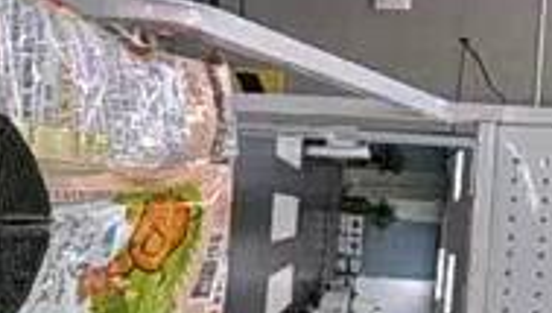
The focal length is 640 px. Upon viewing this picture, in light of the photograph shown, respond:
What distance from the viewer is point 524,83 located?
6.980 ft

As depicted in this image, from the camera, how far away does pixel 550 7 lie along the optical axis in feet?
6.986

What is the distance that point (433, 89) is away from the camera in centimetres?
219.2

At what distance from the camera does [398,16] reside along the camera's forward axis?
7.270ft

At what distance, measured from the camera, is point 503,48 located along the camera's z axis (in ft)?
7.048

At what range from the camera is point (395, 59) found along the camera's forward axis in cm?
221.3

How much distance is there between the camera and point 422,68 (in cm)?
219.7
